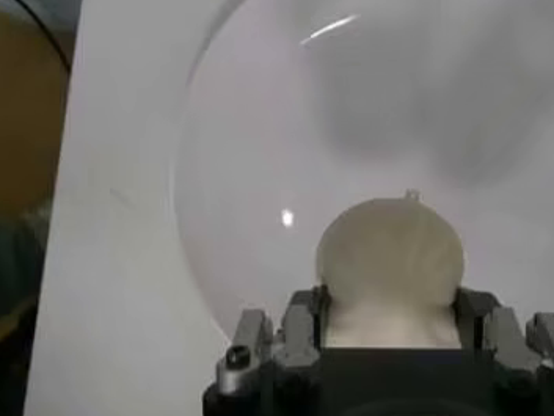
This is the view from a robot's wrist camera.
- proximity winner pixel 90,390 vs the bare plate at 487,123: the bare plate at 487,123
- pixel 416,124 distance from viewpoint: 33 cm
- distance camera to pixel 206,160: 34 cm
- pixel 324,115 camera depth: 34 cm
- the bare plate at 487,123 to pixel 206,160 dist: 18 cm
- d(pixel 488,368, pixel 490,201): 20 cm
- depth gap pixel 490,201 vs pixel 488,368: 18 cm
